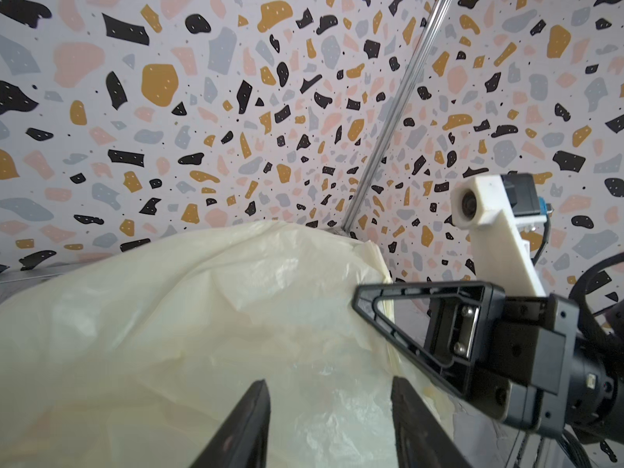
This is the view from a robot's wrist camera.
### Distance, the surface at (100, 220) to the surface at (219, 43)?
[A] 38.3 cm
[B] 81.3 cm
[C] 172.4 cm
A

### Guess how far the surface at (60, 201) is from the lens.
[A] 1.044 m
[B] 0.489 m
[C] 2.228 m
B

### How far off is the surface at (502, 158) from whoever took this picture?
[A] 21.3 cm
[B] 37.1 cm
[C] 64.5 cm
C

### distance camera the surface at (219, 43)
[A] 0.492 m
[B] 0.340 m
A

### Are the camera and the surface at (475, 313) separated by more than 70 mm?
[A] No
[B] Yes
B

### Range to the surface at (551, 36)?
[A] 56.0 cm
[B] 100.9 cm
A

